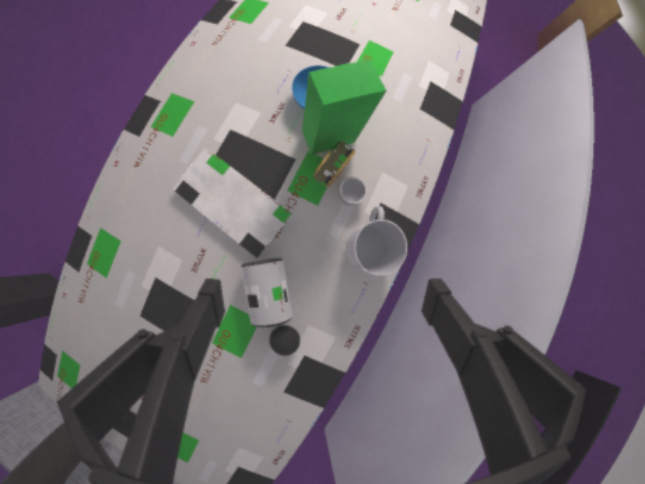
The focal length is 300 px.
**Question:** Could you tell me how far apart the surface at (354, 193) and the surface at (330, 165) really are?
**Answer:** Around 9.8cm.

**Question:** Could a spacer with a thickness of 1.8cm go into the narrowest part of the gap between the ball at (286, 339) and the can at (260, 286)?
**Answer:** No.

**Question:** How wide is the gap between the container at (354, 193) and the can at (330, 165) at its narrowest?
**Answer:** Around 1.2cm.

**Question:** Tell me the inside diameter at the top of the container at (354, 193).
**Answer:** Around 4.4cm.

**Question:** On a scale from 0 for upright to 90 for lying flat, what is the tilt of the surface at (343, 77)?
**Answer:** Around 90°.

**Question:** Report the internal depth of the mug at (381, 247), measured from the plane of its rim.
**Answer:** Around 8.8cm.

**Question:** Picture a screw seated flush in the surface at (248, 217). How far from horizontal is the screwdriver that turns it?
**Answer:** Around 90°.

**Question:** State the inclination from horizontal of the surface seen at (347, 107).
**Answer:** Around 89°.

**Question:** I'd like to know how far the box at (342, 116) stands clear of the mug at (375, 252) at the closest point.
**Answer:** Around 13.6cm.

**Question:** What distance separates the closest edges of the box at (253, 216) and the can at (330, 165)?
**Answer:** Around 7.5cm.

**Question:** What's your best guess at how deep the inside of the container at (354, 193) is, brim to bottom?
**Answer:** Around 2.9cm.

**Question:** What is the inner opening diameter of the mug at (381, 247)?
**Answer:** Around 8.6cm.

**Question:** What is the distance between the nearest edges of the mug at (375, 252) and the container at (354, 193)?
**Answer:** Around 2.3cm.

